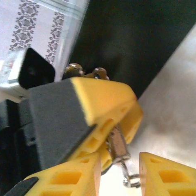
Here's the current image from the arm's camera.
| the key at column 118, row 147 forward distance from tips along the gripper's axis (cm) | 0.6 |
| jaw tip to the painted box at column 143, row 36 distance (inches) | 3.7 |
